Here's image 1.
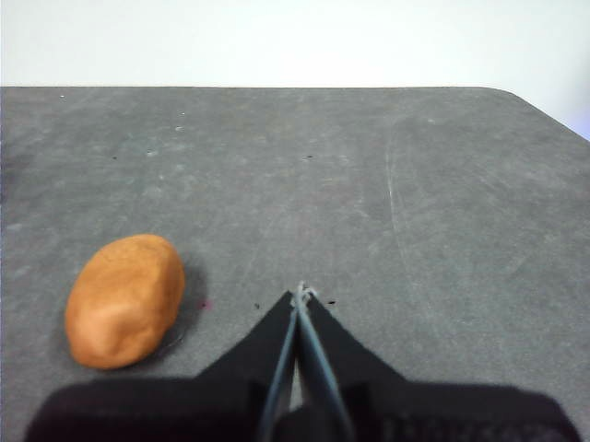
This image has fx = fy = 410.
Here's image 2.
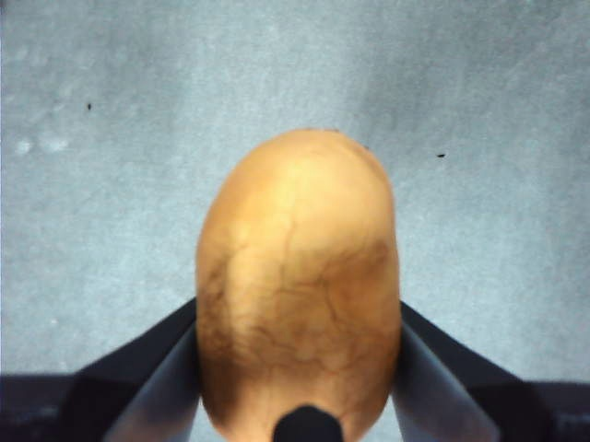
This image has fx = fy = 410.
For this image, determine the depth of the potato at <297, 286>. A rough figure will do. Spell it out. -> eight centimetres
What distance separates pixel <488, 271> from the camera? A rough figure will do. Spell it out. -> thirty-one centimetres
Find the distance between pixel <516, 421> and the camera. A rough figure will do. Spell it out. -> seven centimetres
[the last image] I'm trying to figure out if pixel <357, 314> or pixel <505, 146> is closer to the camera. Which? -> pixel <357, 314>
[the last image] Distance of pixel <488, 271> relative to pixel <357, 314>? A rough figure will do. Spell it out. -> twenty-five centimetres
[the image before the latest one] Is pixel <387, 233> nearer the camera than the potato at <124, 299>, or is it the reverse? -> the potato at <124, 299>
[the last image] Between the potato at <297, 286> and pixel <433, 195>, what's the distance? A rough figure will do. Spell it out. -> twenty-four centimetres
